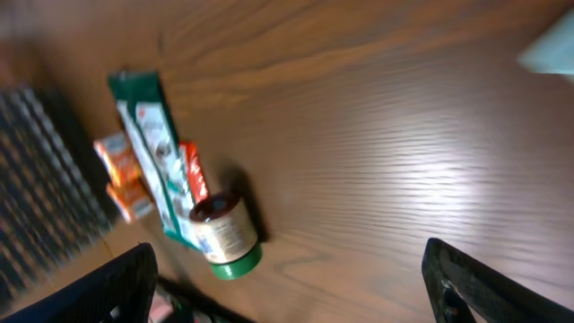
**Question:** In a coordinate system for this image where y increases upward, would the green-lidded Knorr jar get a higher y value than the red packet at [188, 148]?
**Answer:** No.

**Question:** Would the horizontal pixel coordinate of the centre be larger than that of the red packet at [188, 148]?
**Answer:** Yes.

**Question:** Going from the bottom of the image toward the top, which do you get to later: the red packet at [188, 148] or the green-lidded Knorr jar?
**Answer:** The red packet.

